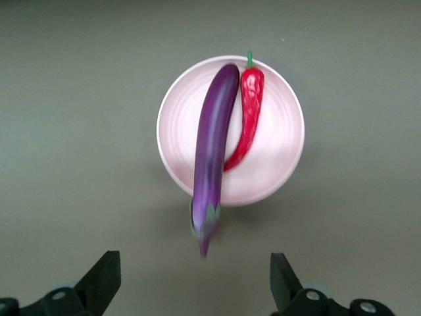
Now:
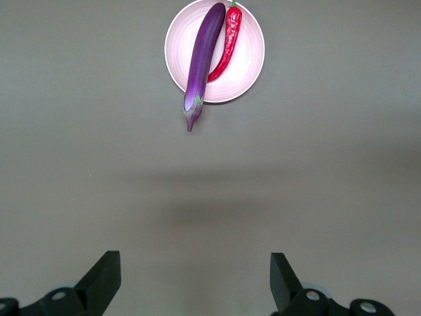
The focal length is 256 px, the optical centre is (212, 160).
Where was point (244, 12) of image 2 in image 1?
[267, 71]
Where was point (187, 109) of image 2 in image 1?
[198, 228]
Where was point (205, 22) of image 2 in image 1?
[211, 96]
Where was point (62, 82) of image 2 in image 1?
[30, 190]
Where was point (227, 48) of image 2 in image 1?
[248, 126]
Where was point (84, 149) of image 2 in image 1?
[66, 274]
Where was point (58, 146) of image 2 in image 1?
[33, 272]
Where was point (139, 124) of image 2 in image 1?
[134, 236]
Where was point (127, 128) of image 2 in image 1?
[120, 243]
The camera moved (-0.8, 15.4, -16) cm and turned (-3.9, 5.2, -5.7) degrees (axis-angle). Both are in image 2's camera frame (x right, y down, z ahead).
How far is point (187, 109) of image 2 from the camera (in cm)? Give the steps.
Same point in image 1: (198, 228)
Lens distortion: small
Without the rotation = (198, 228) rotated by (3.9, -5.2, 5.7) degrees = (169, 207)
Shift in y = 207 - 109 = 98 px
Pixels from centre = 207 - 160 = 47 px
Depth = (focal length * move down - pixels from centre * move ahead) / shift = (256 * 15.4 - 47 * (-16)) / 98 = (3942.4 - (-752)) / 98 = 4694.4 / 98 = 47.9 cm
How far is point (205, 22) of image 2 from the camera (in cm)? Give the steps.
Same point in image 1: (211, 96)
Lens distortion: small
Without the rotation = (211, 96) rotated by (3.9, -5.2, 5.7) degrees = (195, 76)
Shift in y = 76 - 22 = 54 px
Pixels from centre = 76 - 160 = -84 px
Depth = (focal length * move down - pixels from centre * move ahead) / shift = (256 * 15.4 - (-84) * (-16)) / 54 = (3942.4 - 1344) / 54 = 2598.4 / 54 = 48.1 cm
